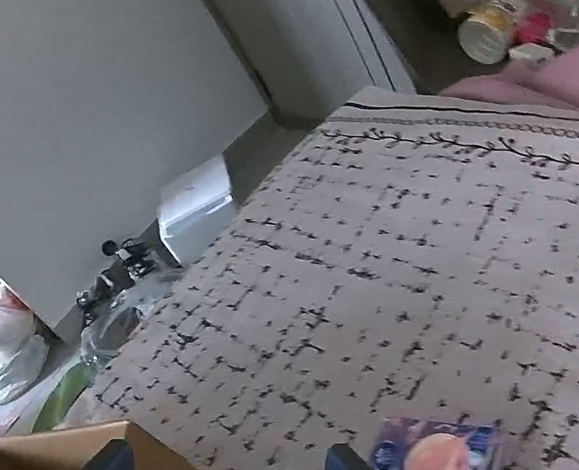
- what depth is the surface at x=191, y=51 at
- The z-distance from the camera to the surface at x=191, y=51 is 148.4 centimetres.
- How much farther than the surface at x=252, y=460 is the surface at x=433, y=159 from the camera?
- From the camera, the surface at x=433, y=159 is more distant than the surface at x=252, y=460 by 11.7 centimetres.
- please estimate depth for the surface at x=364, y=339
- From the look of it, the surface at x=364, y=339 is 37.5 centimetres from the camera.
- Work out how far the surface at x=187, y=121 is from the camera's viewpoint.
- The camera is separated from the surface at x=187, y=121 by 151.9 centimetres.
